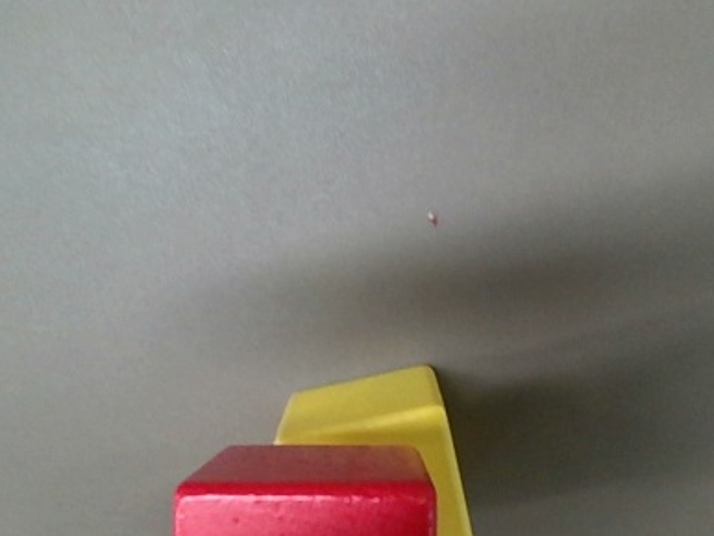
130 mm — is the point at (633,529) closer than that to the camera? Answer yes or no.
No.
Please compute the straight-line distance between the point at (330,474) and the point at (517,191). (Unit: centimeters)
Best guess: 13.4 cm.
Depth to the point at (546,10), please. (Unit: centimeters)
Around 23.3 cm.
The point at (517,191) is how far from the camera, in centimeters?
24.0 cm, roughly.
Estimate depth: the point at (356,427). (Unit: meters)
That's 0.205 m.
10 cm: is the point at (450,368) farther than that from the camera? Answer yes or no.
Yes.
